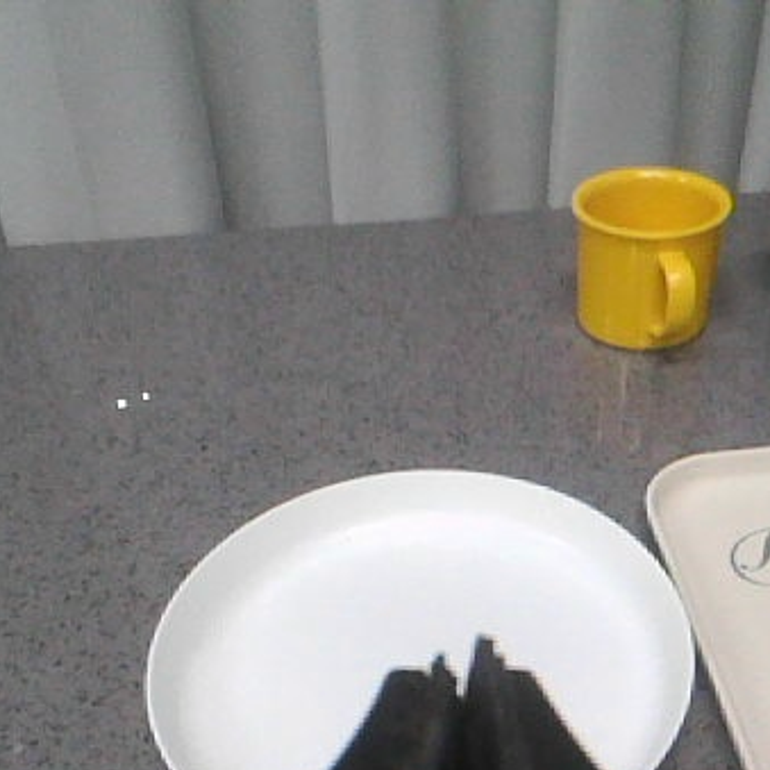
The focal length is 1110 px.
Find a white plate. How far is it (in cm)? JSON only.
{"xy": [364, 578], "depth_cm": 43.6}
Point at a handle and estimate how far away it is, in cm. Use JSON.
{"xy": [678, 271], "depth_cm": 51.0}
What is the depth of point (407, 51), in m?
0.631
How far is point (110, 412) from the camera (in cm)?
53.3
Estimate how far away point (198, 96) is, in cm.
64.2
